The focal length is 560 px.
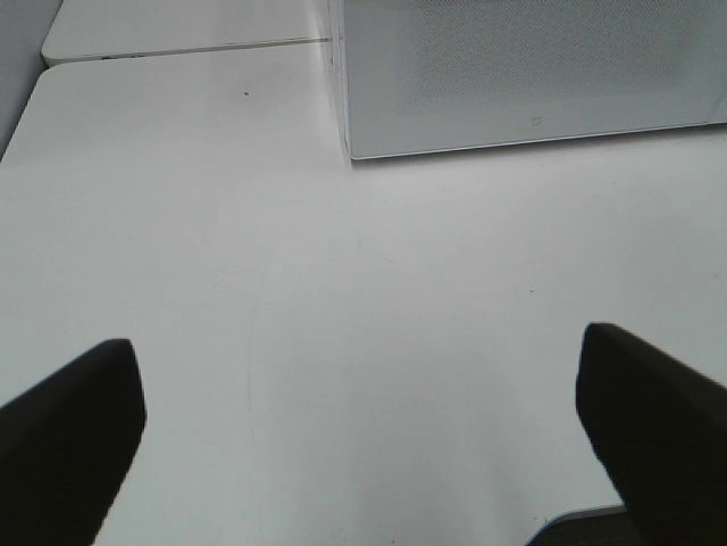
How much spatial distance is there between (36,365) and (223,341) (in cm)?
13.4

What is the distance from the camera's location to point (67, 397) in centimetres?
9.3

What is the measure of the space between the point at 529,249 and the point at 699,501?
402 mm

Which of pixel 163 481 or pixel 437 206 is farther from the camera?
pixel 437 206

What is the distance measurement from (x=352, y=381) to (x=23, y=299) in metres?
0.276

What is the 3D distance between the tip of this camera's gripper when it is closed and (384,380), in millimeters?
285

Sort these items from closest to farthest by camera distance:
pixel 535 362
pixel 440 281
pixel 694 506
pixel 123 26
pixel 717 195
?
pixel 694 506
pixel 535 362
pixel 440 281
pixel 717 195
pixel 123 26

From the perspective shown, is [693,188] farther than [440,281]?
Yes

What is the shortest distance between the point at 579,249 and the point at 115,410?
432 millimetres

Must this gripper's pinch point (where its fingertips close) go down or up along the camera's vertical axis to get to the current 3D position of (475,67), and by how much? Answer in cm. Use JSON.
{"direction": "up", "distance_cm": 18.2}

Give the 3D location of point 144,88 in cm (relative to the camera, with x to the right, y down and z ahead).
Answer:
(-24.8, -18.3, 64.6)

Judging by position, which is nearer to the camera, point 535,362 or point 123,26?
point 535,362

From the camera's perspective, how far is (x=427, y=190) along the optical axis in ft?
1.722

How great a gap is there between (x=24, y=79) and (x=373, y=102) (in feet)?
1.436

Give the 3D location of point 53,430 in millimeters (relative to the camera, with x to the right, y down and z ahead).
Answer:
(-49, 29, 90)

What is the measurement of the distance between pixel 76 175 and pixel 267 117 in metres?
0.197

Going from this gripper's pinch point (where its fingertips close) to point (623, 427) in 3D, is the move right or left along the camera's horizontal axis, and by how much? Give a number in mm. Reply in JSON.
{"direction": "right", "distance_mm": 49}

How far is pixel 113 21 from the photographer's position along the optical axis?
0.748 meters

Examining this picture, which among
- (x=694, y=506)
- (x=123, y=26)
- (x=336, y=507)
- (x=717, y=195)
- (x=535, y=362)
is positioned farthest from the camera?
(x=123, y=26)

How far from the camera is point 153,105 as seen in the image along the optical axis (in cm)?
62.4

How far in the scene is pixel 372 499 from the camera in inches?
13.65

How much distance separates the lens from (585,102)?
0.514m

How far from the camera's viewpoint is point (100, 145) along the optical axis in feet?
1.910

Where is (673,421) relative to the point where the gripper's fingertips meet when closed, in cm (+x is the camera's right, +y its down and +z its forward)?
(5.0, -0.4, -3.1)

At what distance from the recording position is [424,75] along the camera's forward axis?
1.534 feet

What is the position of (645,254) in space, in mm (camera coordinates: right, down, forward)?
(236, 5, 468)

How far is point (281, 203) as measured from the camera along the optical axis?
1.703 feet
